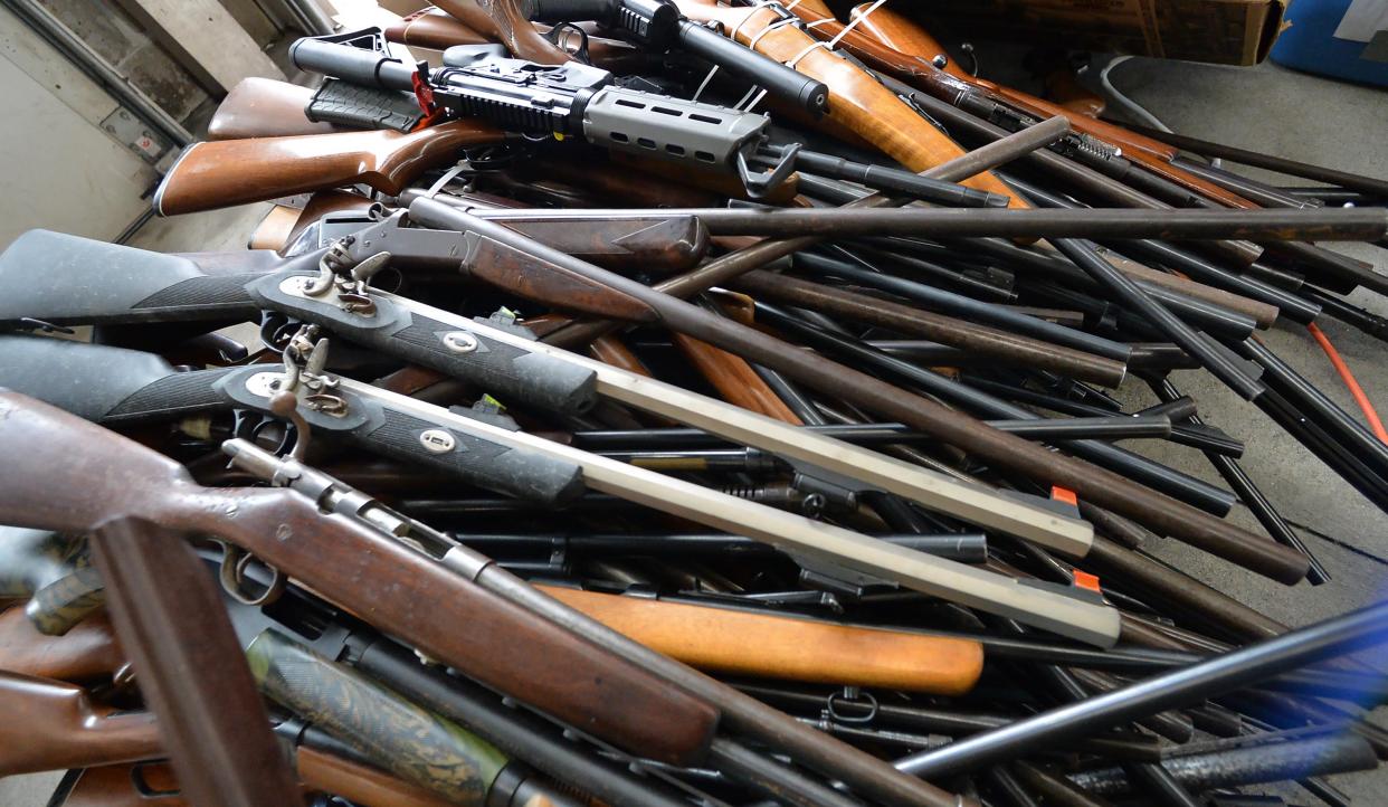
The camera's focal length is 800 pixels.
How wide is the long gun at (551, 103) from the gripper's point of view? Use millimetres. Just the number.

76

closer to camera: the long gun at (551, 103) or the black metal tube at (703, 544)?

black metal tube

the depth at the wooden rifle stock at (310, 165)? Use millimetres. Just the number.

959

